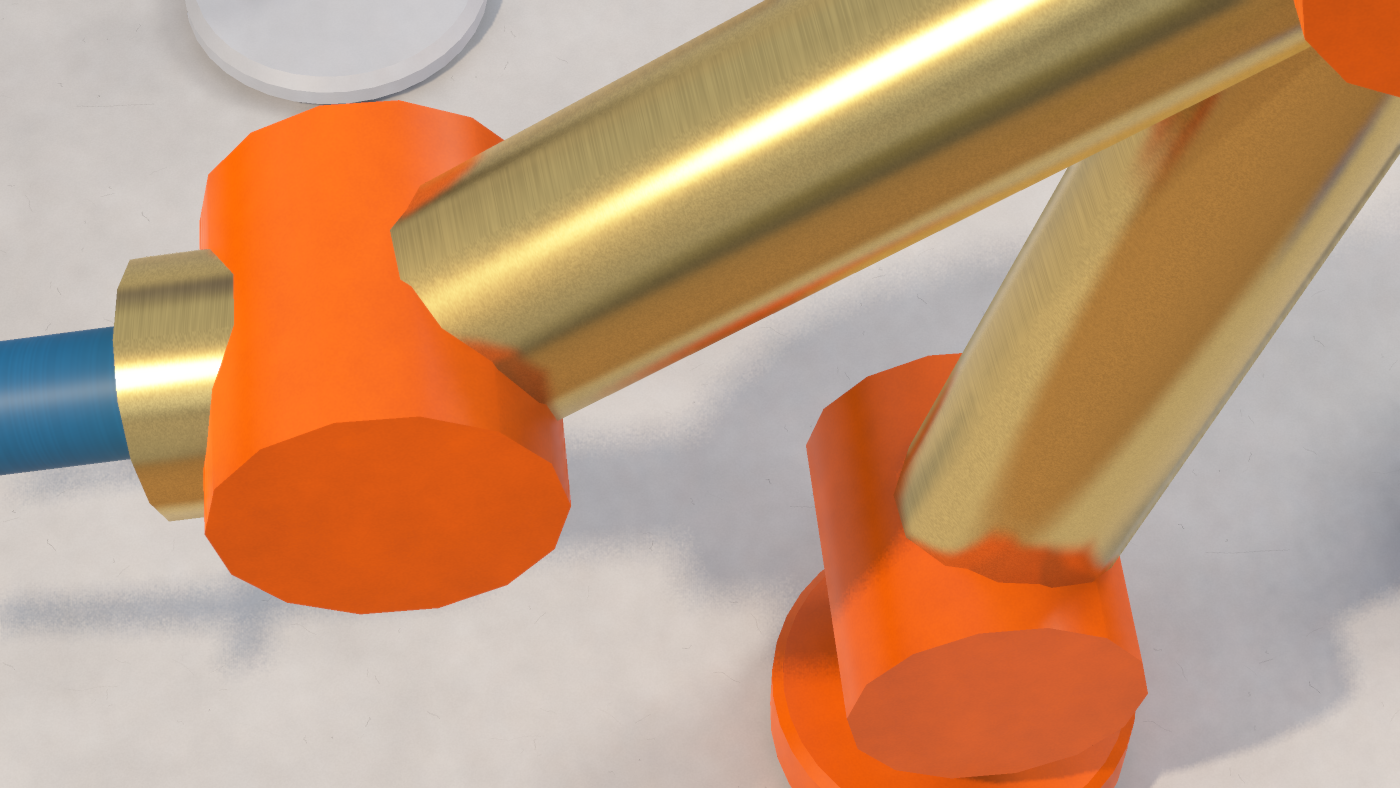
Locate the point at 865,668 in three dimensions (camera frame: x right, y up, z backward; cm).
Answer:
(5.7, -9.5, -106.5)

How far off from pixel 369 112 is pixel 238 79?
0.479 meters

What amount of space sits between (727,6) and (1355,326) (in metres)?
0.324

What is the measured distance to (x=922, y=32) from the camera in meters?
0.831

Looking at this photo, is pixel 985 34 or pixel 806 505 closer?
pixel 985 34

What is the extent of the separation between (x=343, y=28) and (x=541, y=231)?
0.543 meters

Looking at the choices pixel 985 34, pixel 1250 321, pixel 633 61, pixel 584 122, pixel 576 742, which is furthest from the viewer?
pixel 633 61

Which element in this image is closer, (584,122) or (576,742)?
(584,122)

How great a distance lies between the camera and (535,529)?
917 mm

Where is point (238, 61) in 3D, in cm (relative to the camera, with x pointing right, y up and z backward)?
(-20.7, 14.9, -138.2)

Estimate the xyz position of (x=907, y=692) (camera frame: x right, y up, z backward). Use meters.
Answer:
(0.072, -0.104, -1.070)

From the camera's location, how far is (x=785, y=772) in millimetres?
1191

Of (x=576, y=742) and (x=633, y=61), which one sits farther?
(x=633, y=61)

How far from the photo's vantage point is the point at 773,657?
122.8cm

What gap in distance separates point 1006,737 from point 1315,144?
312 millimetres

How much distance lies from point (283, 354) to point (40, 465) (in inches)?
4.26

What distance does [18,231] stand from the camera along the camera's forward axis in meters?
1.345

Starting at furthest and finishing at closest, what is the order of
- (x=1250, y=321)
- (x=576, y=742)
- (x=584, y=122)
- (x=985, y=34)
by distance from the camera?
1. (x=576, y=742)
2. (x=1250, y=321)
3. (x=584, y=122)
4. (x=985, y=34)

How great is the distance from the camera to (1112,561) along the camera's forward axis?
107.1cm

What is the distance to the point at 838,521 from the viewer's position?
110.2cm

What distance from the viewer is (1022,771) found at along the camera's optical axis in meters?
1.161

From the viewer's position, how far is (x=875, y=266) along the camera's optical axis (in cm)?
133.9

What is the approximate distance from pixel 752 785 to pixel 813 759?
0.138ft
